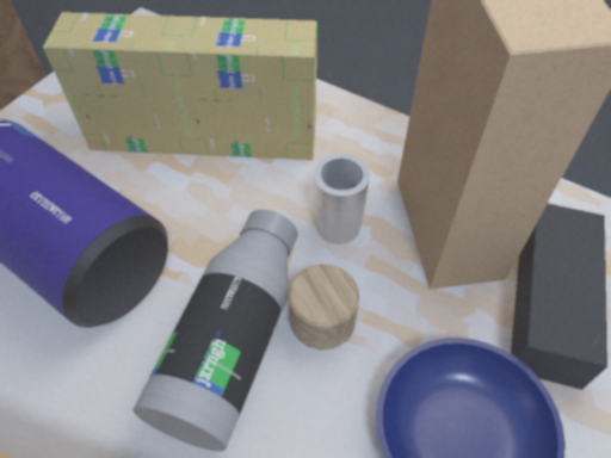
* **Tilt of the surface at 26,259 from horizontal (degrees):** 54
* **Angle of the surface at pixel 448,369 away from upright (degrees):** 51
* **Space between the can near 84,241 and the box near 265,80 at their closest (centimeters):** 2.8
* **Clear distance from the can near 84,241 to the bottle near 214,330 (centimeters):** 2.5
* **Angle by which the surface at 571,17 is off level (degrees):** 0
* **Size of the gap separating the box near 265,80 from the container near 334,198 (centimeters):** 4.0
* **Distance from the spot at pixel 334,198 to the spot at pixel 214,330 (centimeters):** 9.5
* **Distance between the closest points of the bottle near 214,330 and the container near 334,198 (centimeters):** 1.8
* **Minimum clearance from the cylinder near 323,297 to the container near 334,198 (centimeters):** 3.2
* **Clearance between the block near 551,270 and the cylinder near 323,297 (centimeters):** 8.1
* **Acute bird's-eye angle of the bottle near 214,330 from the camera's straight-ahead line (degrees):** 19
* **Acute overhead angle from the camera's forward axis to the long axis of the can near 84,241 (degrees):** 52
